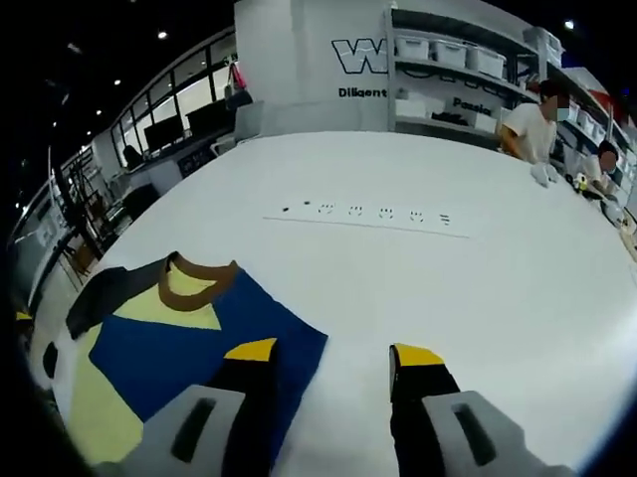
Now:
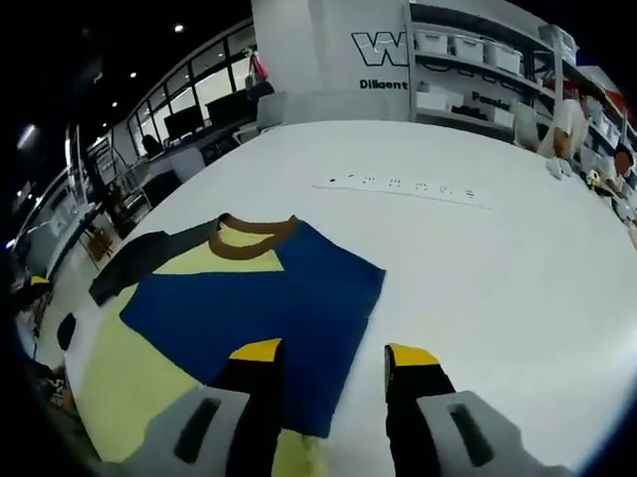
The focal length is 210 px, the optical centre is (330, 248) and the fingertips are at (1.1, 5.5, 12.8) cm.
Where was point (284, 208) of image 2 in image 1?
[231, 246]
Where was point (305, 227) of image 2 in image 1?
[243, 276]
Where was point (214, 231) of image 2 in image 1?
[163, 272]
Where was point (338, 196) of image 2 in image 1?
[289, 230]
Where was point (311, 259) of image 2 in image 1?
[248, 316]
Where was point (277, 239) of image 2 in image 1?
[217, 290]
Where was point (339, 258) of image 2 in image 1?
[277, 317]
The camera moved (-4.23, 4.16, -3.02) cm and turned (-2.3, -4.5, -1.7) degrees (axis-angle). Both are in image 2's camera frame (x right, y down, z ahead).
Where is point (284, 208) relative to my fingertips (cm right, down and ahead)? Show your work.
Same point in image 1: (231, 246)
Lens distortion: too large to triangulate
Estimated depth ≈ 29.4 cm
Right of the camera ≈ -6.6 cm
Down from the camera ≈ -5.9 cm
Offset = (right, down, depth) - fingertips = (-6.6, -5.9, 29.4) - (1.1, 5.5, 12.8) = (-7.7, -11.4, 16.6) cm
Is that point where the fingertips would close? no
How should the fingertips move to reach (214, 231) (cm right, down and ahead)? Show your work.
Same point in image 1: (163, 272)
Lens distortion: too large to triangulate
Estimated depth ≈ 26.5 cm
Right of the camera ≈ -16.4 cm
Down from the camera ≈ -2.5 cm
Offset = (right, down, depth) - fingertips = (-16.4, -2.5, 26.5) - (1.1, 5.5, 12.8) = (-17.5, -8.0, 13.7) cm
Is that point where the fingertips would close? no
